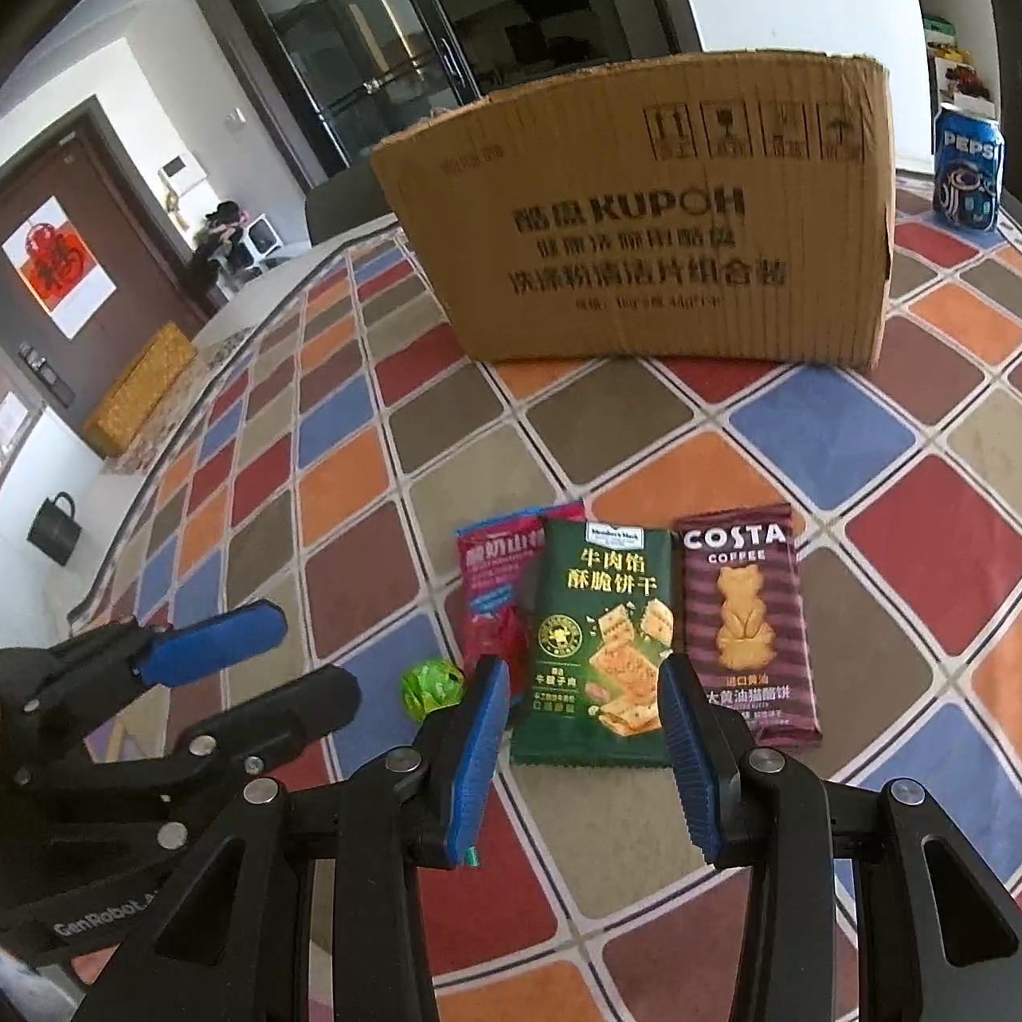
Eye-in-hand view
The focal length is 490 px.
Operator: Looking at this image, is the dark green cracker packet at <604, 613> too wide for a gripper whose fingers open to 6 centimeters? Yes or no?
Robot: No.
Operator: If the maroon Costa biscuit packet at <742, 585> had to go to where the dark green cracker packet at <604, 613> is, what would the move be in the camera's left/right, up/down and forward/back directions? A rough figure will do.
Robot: Left by 5 centimeters, down by 1 centimeter and back by 0 centimeters.
